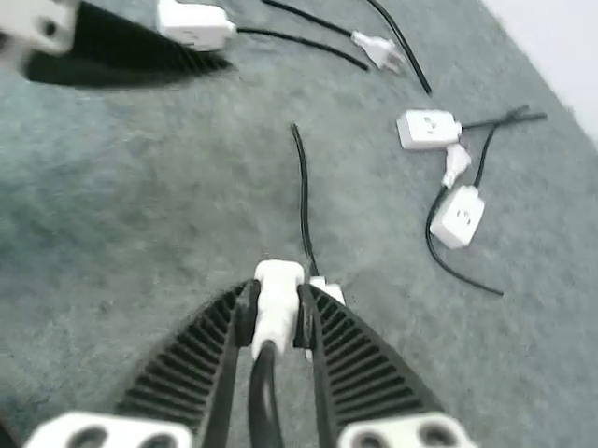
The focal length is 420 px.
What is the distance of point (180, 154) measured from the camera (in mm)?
313

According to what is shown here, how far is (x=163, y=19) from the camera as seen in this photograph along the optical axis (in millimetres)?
312

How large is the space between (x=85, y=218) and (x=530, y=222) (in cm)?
37.8

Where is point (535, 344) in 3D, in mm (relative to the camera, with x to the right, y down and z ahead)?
(196, 104, 364)

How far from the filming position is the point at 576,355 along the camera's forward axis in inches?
14.75

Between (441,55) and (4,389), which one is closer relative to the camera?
(4,389)

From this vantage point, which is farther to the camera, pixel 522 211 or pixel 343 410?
pixel 522 211

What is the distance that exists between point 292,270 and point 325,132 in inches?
9.67

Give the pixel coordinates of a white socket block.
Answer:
(325,290)

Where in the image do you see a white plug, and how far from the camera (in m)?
(277,323), 0.110 m

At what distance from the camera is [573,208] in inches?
16.69

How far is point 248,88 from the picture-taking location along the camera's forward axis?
0.347 meters

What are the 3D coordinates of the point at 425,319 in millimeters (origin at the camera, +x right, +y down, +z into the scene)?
(94, 77, 339)

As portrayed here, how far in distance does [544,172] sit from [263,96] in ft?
0.954

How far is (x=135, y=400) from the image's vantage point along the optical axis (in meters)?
0.078

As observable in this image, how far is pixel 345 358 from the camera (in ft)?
0.311

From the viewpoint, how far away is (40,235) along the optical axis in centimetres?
27.0

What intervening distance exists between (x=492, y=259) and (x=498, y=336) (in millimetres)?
67

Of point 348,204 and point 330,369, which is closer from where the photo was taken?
point 330,369
